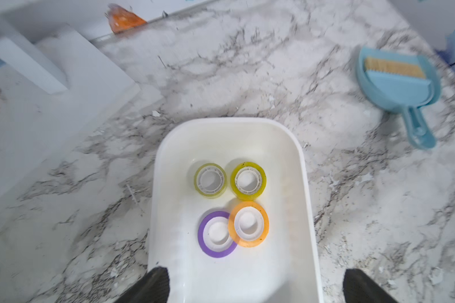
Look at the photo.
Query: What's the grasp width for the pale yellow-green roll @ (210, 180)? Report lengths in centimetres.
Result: About 4 cm, judging by the image.
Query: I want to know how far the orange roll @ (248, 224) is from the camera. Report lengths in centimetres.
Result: Somewhere near 25 cm.
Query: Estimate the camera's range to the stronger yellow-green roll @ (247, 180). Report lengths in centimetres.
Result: Roughly 26 cm from the viewpoint.
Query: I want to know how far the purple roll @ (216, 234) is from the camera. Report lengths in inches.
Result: 9 in.
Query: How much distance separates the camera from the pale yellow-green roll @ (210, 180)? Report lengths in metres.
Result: Estimated at 0.25 m.
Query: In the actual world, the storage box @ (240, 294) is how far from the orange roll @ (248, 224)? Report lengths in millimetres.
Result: My estimate is 76 mm.
